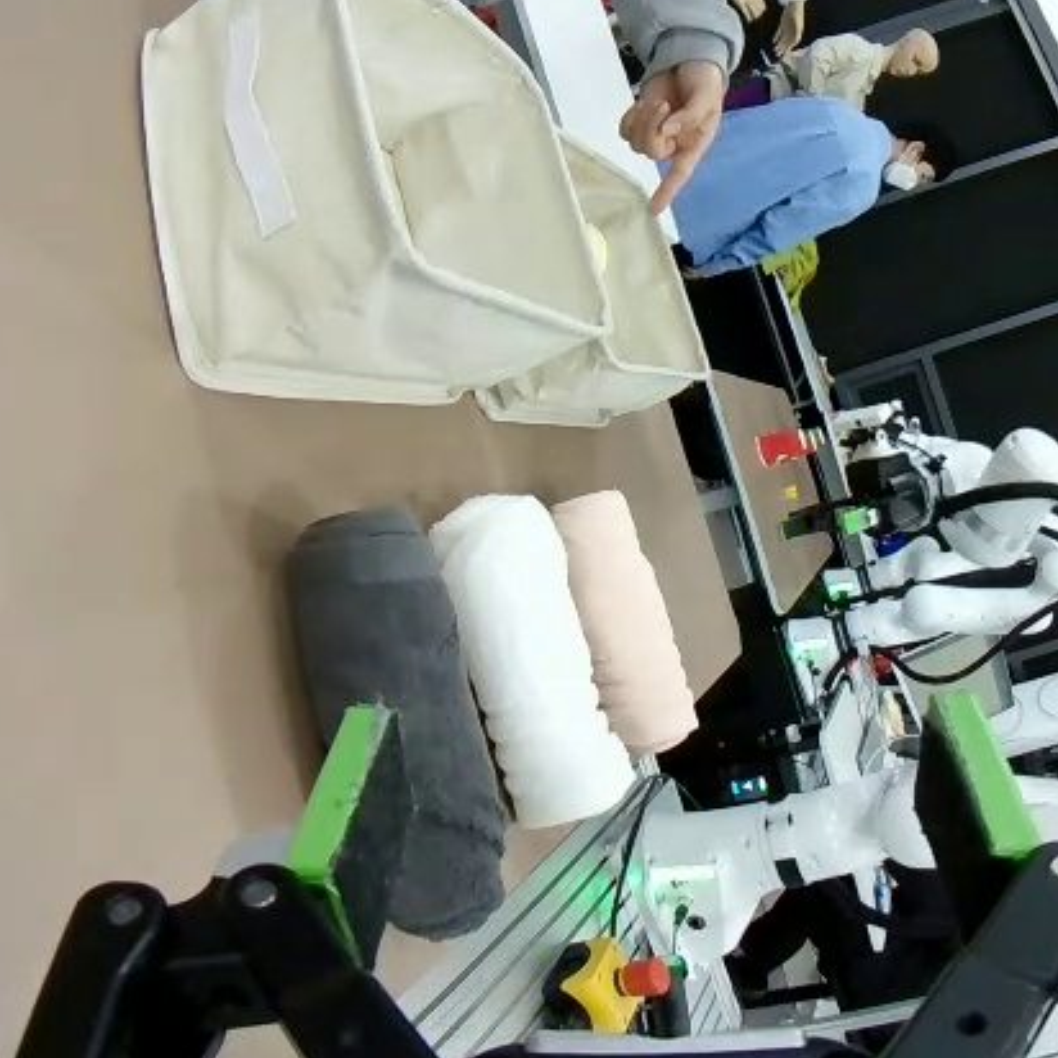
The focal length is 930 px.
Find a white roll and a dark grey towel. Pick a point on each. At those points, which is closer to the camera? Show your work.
White roll: pixel (502, 550), depth ≈ 55.6 cm
Dark grey towel: pixel (376, 627), depth ≈ 40.5 cm
Compare the depths: 40.5 < 55.6
Closer: dark grey towel
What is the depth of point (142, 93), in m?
0.422
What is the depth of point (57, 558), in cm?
31.1
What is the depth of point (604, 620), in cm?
70.7
